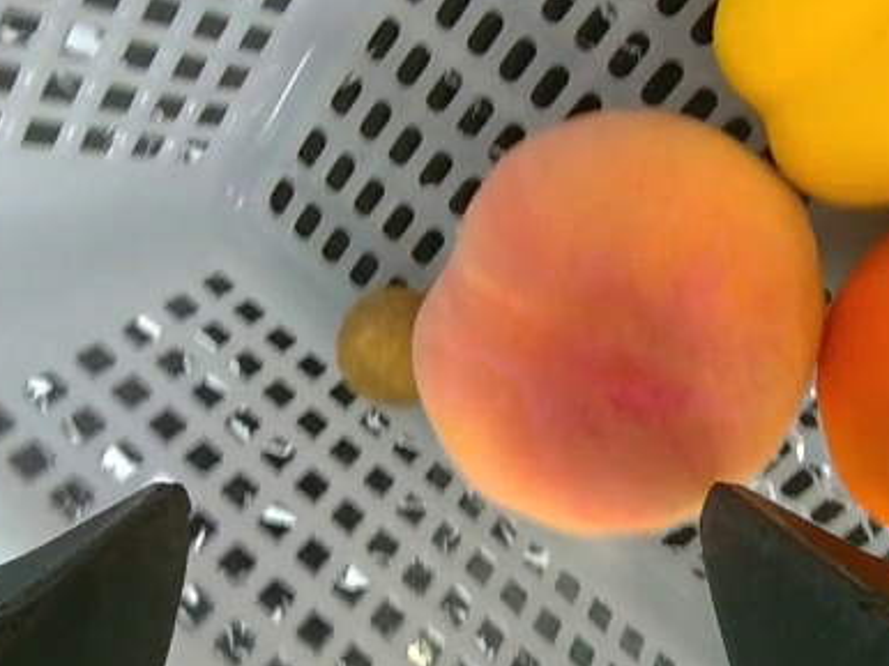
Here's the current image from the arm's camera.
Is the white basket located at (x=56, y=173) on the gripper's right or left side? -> left
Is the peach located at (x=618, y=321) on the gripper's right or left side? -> right
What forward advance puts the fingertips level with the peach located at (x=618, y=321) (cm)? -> 2.4 cm
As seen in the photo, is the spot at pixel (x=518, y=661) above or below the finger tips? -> below
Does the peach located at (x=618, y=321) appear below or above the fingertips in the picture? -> above
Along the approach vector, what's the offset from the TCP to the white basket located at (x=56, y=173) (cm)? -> 7.5 cm
